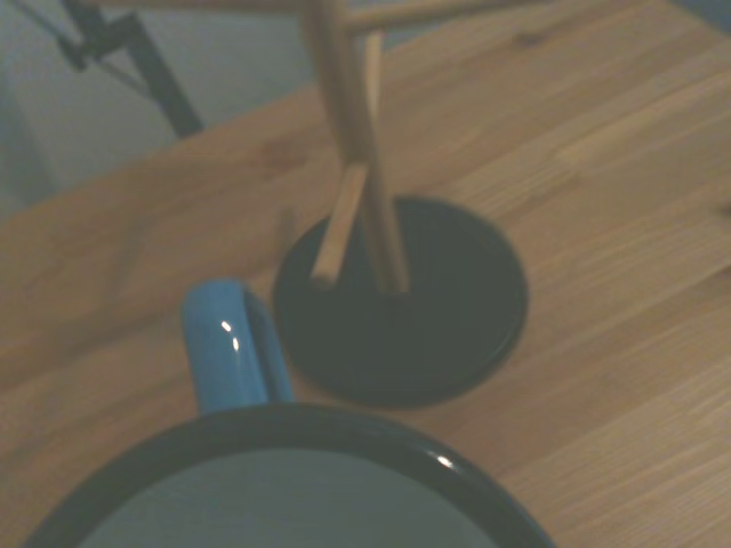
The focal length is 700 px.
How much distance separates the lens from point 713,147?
18.53 inches

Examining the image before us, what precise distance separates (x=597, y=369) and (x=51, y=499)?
32.0 cm

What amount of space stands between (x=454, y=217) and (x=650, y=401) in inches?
6.53

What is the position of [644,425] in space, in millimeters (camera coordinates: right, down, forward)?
(148, 78, 374)

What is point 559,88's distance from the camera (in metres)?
0.528

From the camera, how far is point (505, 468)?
1.226 feet

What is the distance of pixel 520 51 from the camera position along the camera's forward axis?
56.0 cm

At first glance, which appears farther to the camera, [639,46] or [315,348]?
[639,46]

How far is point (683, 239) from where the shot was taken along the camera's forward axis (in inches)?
17.05

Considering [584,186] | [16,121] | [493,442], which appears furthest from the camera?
[16,121]

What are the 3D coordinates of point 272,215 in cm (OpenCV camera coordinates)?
(-6.6, -4.5, 50.6)

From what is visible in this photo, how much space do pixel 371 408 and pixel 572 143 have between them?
0.238 meters

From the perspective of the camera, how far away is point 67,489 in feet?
1.345

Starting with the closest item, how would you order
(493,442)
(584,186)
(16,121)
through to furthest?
(493,442), (584,186), (16,121)

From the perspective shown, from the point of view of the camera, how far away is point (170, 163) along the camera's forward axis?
0.554 meters

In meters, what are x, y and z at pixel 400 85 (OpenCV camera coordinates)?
(0.029, -0.153, 0.559)

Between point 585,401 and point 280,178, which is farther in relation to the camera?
point 280,178

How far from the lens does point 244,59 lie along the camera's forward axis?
2.912ft

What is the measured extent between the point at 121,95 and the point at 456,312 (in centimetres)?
73.0

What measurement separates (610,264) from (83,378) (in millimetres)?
339

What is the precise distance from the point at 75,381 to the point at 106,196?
0.521 ft

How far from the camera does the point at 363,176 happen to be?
32.4 centimetres

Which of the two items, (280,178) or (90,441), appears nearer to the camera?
(90,441)
